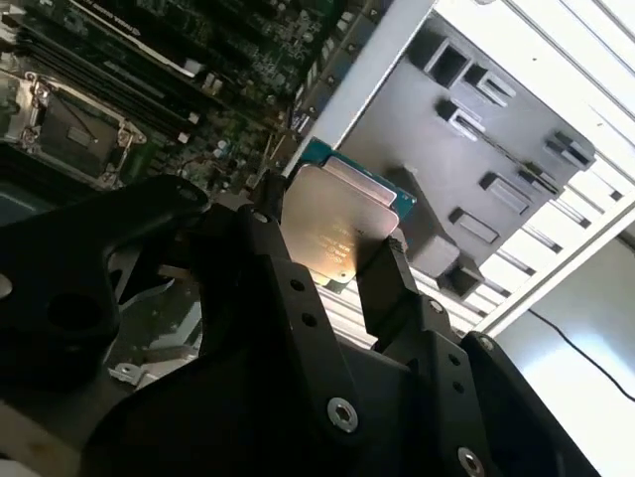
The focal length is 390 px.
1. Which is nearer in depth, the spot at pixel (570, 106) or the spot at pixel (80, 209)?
the spot at pixel (80, 209)
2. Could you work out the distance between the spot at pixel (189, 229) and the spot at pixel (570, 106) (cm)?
40.2 cm
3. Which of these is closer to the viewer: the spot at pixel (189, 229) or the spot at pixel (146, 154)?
the spot at pixel (189, 229)
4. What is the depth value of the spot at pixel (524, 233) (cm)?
44.2 cm
